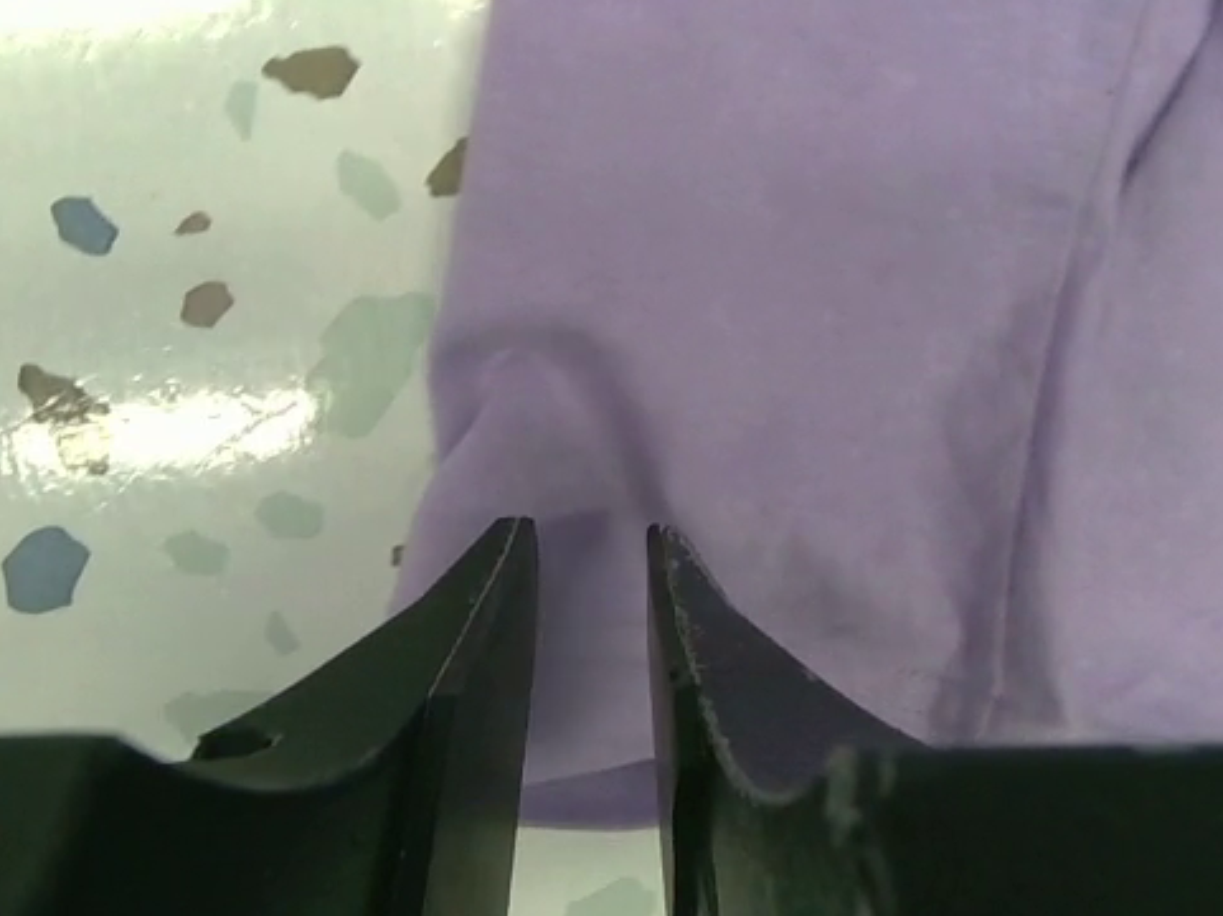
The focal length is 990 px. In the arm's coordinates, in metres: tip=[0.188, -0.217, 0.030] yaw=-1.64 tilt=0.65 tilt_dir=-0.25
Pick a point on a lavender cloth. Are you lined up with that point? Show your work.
Lavender cloth: at (945, 239)
Going straight down, the gripper lands at: (573, 491)
Offset right in the image ≈ 0.065 m
Offset up in the image ≈ 0.044 m
Image right, in the arm's axes = (cos(yaw), sin(yaw)) = (cos(-1.64), sin(-1.64)) = (-0.069, -0.998)
Image up, in the arm's axes = (-sin(yaw), cos(yaw)) = (0.998, -0.069)
Move = offset right · image right + offset up · image up = 0.065 · (-0.069, -0.998) + 0.044 · (0.998, -0.069) = (0.039, -0.068) m
Target = tip + move = (0.188, -0.217) + (0.039, -0.068) = (0.227, -0.285) m
Length of the move = √(0.039² + (-0.068)²) = 0.078 m
Lined up (within 0.02 m)? 0.078 ≥ 0.02, so no
